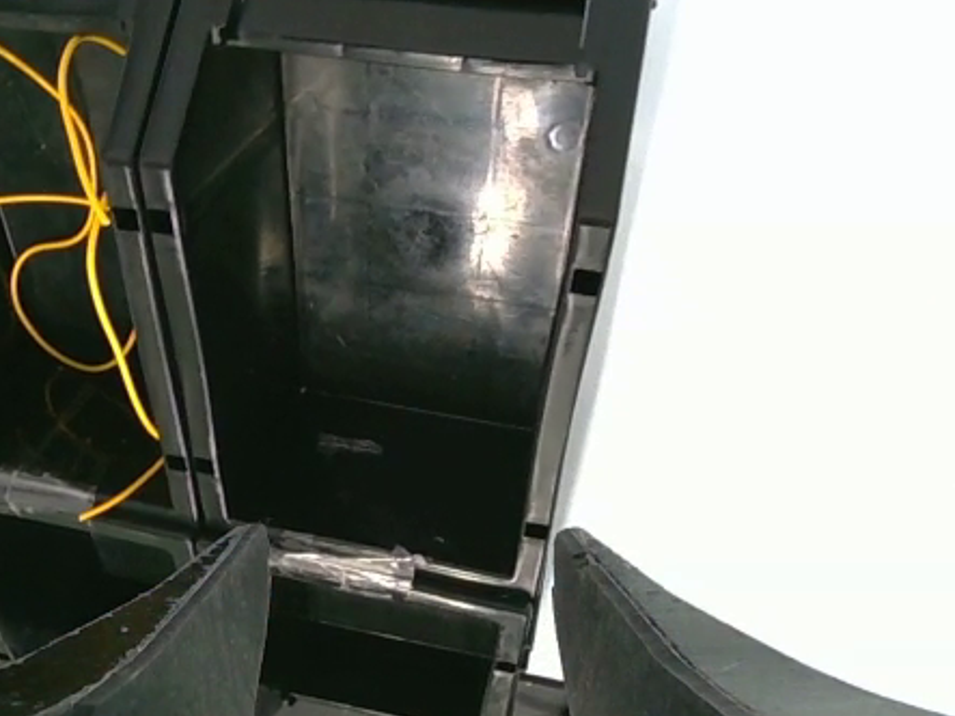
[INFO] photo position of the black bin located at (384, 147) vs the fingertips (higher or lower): higher
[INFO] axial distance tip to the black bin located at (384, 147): 0.168 m
